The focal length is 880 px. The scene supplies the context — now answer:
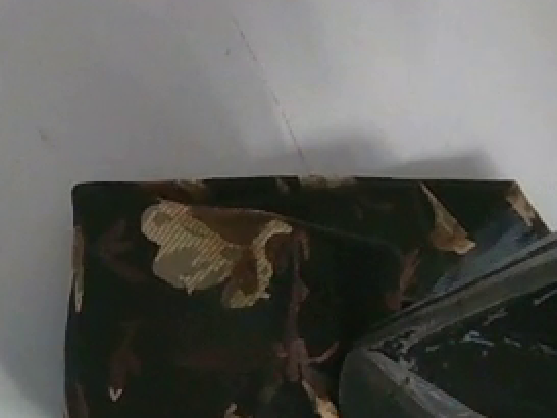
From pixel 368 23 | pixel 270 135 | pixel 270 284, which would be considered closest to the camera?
pixel 270 284

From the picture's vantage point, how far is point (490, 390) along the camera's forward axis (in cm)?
17.9

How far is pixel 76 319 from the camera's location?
0.606 ft

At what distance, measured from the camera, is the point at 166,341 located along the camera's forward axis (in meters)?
0.177

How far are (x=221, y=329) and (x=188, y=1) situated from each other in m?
0.105

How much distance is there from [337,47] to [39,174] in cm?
9.9

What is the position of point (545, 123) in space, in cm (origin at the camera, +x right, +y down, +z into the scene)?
(8.6, -2.8, 31.1)

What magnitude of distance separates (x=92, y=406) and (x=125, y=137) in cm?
7.8

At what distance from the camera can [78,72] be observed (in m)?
0.223

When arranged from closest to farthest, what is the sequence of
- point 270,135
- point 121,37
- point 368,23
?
point 121,37 < point 270,135 < point 368,23

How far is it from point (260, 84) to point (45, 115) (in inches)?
2.52

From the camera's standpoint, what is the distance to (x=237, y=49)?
0.248 metres

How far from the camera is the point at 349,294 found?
7.70 inches

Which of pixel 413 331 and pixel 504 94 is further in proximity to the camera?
pixel 504 94

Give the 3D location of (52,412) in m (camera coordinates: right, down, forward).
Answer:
(-0.058, 0.052, 0.214)

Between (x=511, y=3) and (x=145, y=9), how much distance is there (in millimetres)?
131

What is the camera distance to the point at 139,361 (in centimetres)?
17.8

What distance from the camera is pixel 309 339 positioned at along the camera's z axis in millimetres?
181

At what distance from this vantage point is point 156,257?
0.177 meters

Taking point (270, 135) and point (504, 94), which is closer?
point (270, 135)

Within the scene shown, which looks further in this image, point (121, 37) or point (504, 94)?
point (504, 94)

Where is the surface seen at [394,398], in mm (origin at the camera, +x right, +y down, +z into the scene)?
(15, 26, 122)

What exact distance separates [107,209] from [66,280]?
1.63 inches
